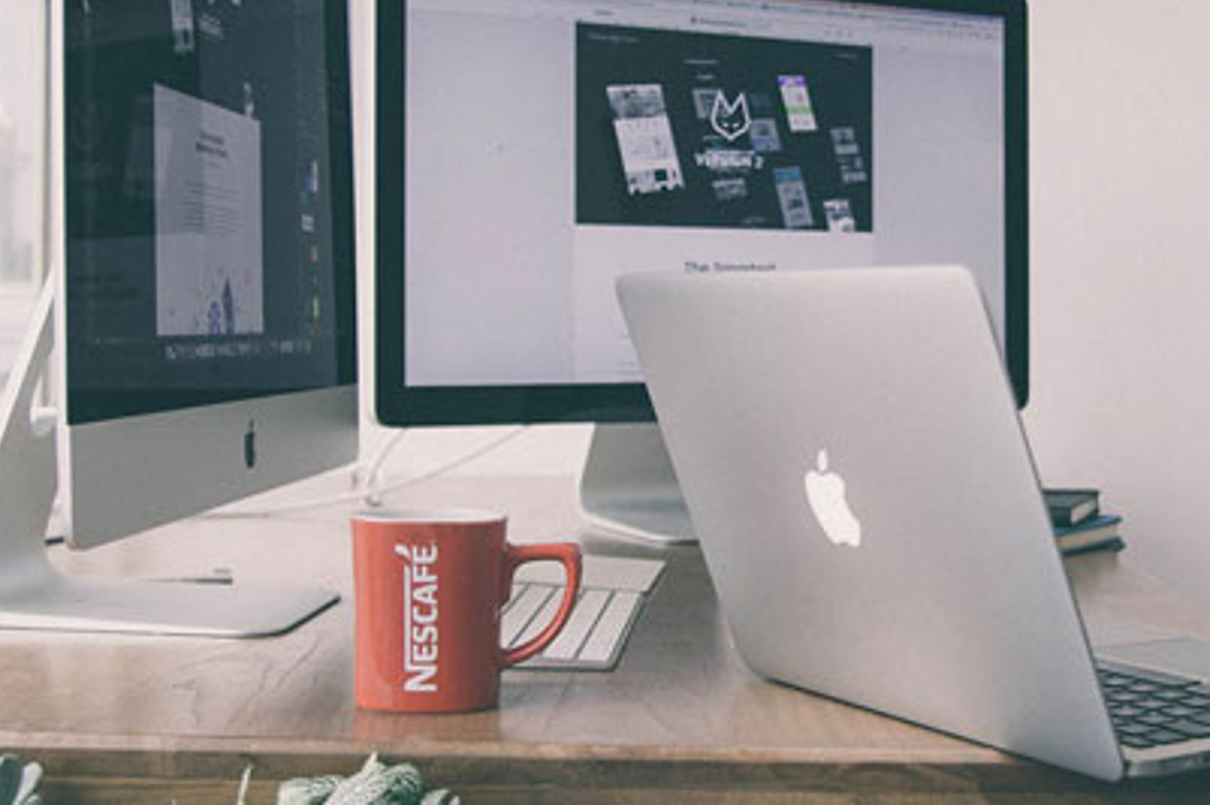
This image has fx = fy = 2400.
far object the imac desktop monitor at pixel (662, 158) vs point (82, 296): the imac desktop monitor at pixel (662, 158)
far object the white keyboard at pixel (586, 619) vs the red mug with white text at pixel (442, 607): the white keyboard
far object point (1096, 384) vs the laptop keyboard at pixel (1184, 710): point (1096, 384)
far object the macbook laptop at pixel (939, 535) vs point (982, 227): point (982, 227)
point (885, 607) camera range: 1.24 meters
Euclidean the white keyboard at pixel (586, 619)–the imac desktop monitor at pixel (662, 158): 0.52 meters
